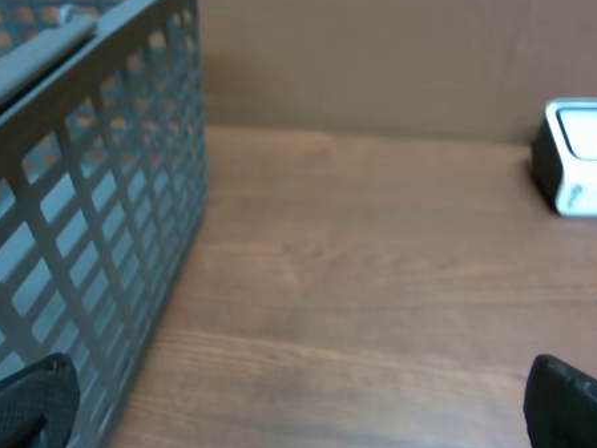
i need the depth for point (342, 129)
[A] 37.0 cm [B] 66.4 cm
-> B
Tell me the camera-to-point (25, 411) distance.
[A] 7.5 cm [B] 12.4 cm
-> A
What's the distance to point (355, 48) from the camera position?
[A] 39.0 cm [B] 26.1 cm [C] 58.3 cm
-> C
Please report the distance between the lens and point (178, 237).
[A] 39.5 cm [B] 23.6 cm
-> A
